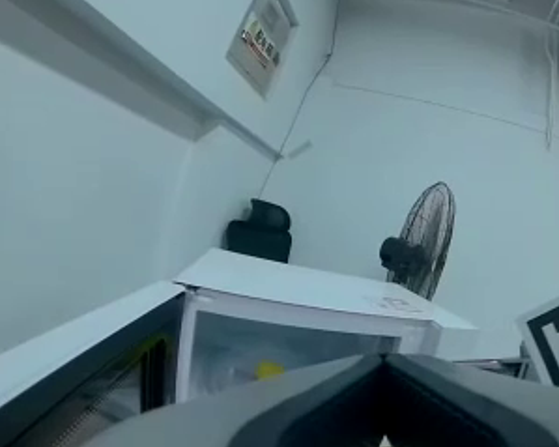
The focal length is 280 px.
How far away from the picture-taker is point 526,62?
1.35 meters

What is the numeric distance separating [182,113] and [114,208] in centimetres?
49.0

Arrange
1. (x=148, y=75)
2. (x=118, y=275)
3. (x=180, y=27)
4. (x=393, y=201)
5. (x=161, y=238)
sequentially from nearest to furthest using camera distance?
(x=180, y=27) → (x=148, y=75) → (x=118, y=275) → (x=161, y=238) → (x=393, y=201)

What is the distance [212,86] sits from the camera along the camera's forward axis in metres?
1.15

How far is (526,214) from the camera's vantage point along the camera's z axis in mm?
1345

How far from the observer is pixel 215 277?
39.5 centimetres

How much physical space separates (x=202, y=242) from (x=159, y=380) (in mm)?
1205

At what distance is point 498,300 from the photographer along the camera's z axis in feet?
4.55

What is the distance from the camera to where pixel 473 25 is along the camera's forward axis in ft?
4.95

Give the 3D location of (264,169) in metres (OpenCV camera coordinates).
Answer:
(-0.100, -0.339, 1.809)

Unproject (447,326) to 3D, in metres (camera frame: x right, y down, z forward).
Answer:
(0.230, 0.152, 0.338)

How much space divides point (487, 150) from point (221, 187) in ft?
5.42

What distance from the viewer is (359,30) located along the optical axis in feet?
6.05

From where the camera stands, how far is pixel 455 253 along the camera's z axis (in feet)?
4.97

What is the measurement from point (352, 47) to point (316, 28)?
31.6 cm

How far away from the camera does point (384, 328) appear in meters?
0.36

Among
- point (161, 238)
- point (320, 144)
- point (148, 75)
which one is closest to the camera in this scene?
point (148, 75)

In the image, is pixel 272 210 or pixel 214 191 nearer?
pixel 214 191

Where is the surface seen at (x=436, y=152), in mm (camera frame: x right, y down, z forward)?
(994, -477, 1600)

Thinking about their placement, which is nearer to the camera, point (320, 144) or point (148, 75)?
point (148, 75)

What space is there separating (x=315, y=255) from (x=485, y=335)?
1250mm

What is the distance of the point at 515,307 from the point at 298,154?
5.910 ft

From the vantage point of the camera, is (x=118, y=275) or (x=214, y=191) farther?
(x=214, y=191)
